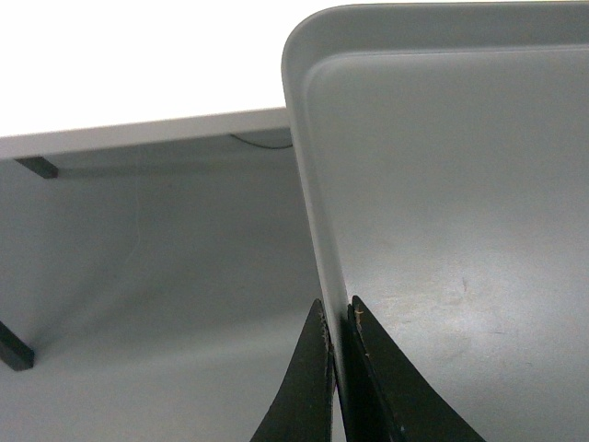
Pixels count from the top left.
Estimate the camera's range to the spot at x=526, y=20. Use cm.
17.1 centimeters
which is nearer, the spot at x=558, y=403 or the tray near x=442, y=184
the spot at x=558, y=403
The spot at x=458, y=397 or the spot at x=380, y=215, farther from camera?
the spot at x=380, y=215
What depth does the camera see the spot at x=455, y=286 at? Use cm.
10.9 centimeters
